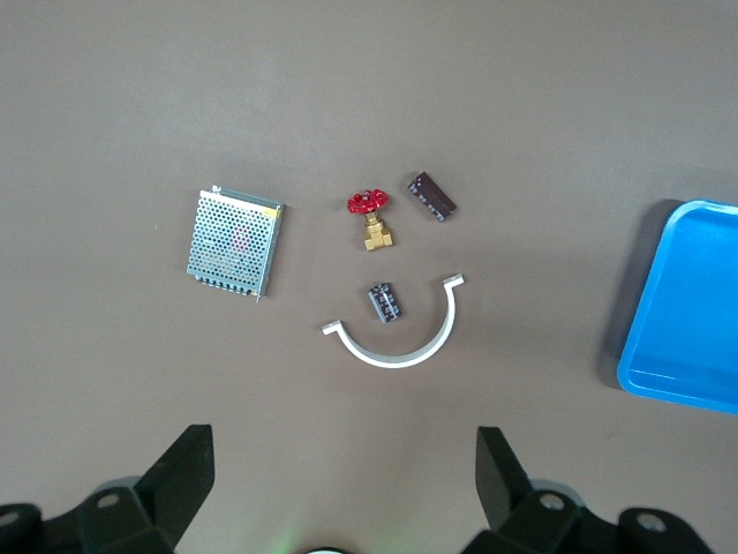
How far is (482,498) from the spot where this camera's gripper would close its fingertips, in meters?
0.052

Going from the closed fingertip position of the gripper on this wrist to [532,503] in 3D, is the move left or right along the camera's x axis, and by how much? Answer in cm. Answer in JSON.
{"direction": "right", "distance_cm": 4.8}

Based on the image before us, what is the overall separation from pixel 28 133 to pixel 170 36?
23.1 cm

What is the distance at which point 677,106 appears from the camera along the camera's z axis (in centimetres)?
54.7

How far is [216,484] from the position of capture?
26.87 inches

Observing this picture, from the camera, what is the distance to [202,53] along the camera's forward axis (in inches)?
21.83

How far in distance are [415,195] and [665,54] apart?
1.130 ft

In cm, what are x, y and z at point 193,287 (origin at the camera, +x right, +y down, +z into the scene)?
(-24.9, 0.8, 61.9)

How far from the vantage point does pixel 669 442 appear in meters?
0.642

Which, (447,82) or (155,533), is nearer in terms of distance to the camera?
(155,533)

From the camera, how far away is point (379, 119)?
563 millimetres

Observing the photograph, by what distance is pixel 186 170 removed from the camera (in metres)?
0.585

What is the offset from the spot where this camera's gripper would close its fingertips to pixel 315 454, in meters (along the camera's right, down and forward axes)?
(-0.075, 0.195, 0.501)

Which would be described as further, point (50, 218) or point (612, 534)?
point (50, 218)

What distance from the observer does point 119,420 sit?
0.666 metres

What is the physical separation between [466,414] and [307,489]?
0.269 metres

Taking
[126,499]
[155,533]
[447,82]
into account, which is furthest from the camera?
[447,82]

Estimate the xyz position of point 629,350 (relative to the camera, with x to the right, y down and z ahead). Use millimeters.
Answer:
(336, 90, 582)

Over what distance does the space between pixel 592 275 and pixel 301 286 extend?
1.284 feet

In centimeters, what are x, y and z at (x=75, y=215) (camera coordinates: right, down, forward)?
(-40.4, -9.1, 60.3)

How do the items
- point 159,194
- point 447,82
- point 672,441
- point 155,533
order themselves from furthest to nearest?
point 672,441 > point 159,194 > point 447,82 > point 155,533

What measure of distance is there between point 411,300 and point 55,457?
597mm

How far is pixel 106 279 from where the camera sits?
62.1cm

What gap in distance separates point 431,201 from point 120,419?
1.827 feet

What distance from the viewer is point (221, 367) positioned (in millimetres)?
642

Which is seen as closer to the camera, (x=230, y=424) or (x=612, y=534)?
(x=612, y=534)

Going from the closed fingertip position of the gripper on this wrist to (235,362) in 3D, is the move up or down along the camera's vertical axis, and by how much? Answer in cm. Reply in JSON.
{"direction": "down", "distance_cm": 5.4}
